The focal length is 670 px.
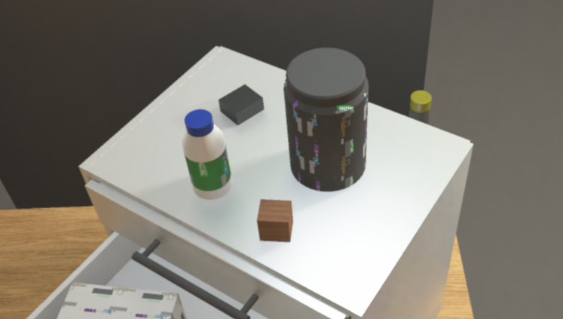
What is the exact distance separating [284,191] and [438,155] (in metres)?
0.190

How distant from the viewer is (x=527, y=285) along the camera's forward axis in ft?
6.817

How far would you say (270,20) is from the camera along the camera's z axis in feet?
4.609

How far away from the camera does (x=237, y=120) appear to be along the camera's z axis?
0.854 meters

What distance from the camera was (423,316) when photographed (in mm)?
965

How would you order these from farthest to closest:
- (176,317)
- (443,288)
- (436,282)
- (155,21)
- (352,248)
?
1. (155,21)
2. (443,288)
3. (436,282)
4. (176,317)
5. (352,248)

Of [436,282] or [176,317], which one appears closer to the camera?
[176,317]

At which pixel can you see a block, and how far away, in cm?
(275, 220), 70.5 cm

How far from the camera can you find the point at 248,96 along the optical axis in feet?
2.839

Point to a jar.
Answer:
(326, 118)

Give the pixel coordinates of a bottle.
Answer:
(206, 156)

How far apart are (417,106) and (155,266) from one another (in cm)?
44.9

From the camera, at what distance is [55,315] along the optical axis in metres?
0.857

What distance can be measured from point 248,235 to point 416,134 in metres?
0.249

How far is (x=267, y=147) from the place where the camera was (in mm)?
830

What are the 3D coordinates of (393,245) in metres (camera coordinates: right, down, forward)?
(0.120, 0.092, 0.716)

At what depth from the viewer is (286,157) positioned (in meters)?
0.816

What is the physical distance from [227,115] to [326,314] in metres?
0.306

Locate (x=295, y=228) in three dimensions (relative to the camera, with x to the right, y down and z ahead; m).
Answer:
(0.015, 0.076, 0.742)

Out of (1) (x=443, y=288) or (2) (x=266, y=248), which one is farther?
(1) (x=443, y=288)
